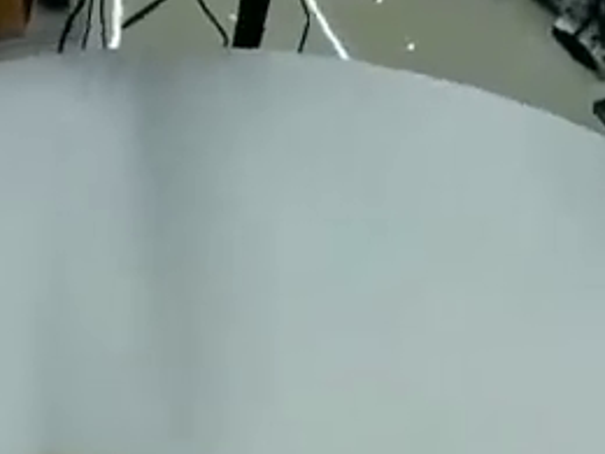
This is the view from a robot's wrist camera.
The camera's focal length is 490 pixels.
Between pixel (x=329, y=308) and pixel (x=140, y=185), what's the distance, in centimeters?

around 16.3 cm

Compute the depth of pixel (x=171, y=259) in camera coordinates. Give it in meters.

around 0.316 m

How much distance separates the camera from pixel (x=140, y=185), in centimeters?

around 34.9 cm

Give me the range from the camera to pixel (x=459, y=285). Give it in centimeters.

around 38.7 cm

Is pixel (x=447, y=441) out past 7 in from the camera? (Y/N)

Y

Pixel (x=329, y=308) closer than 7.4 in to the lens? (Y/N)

N

